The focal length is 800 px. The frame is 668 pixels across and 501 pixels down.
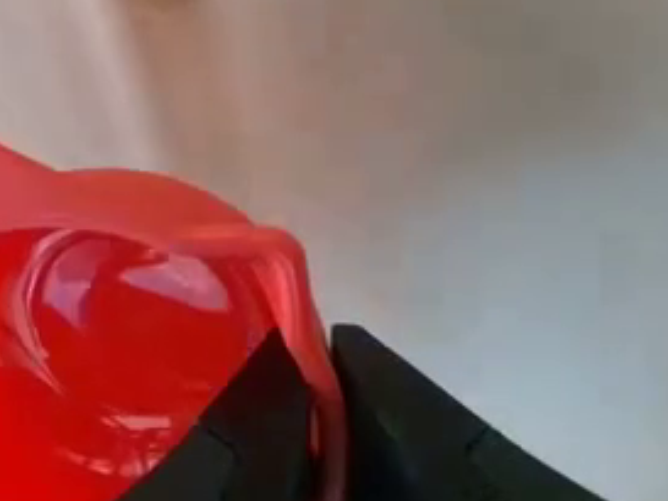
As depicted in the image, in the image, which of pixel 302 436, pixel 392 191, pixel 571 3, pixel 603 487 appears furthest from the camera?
pixel 603 487

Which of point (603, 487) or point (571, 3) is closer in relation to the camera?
point (571, 3)

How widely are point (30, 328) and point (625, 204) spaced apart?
0.086 metres

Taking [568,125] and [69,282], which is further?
[568,125]

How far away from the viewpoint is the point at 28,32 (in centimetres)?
12.6

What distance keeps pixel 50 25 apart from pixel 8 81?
0.014 m

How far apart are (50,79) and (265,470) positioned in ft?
0.295

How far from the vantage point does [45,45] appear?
0.126 m

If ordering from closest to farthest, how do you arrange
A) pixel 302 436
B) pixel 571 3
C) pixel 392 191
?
pixel 302 436 → pixel 571 3 → pixel 392 191

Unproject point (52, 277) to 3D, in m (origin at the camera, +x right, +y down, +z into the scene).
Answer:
(-0.034, 0.003, 0.093)

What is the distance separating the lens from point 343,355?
95 mm

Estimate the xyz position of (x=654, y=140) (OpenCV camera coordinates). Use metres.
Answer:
(0.045, -0.016, 0.116)

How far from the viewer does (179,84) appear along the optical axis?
125 millimetres

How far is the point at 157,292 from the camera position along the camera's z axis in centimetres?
9.4

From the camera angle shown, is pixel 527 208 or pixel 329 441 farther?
pixel 527 208

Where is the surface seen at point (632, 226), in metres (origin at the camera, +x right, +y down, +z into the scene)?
(0.044, -0.004, 0.124)

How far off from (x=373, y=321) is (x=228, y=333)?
2.02 inches

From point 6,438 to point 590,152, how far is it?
0.090 m

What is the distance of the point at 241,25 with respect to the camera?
11.8cm

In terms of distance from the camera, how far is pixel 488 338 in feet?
0.460

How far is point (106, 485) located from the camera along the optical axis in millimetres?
102

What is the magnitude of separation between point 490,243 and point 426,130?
2.2 centimetres

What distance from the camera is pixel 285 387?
0.278ft
